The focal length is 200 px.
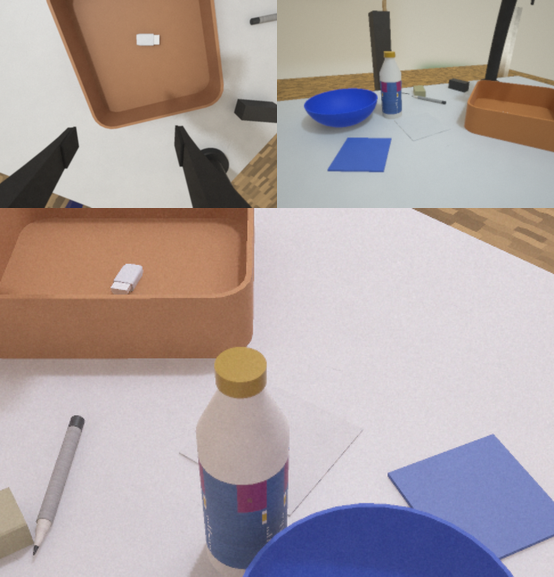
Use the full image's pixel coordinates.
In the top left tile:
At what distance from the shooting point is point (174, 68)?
0.405 m

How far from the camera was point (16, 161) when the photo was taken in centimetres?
50.5

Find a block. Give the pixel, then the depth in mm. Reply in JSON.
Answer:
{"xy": [257, 111], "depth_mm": 397}

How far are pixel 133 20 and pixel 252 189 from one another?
193.5 cm

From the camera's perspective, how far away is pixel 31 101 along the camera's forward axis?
444 mm

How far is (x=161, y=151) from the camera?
0.485m

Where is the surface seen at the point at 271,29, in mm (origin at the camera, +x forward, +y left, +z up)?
(374, -255, 142)

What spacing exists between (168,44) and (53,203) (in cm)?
194.1

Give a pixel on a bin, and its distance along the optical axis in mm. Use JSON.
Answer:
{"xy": [141, 71], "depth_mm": 409}

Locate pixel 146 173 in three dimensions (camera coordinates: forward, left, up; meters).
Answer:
(0.511, -0.021, -0.176)

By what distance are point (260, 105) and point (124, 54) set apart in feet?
0.966

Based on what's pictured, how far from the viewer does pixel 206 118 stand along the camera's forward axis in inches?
17.63

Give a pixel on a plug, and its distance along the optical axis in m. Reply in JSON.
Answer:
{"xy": [147, 39], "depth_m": 0.374}

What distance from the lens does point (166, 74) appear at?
16.14 inches

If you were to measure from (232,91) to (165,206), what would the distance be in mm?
356

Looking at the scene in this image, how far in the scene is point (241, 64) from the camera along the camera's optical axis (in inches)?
15.76
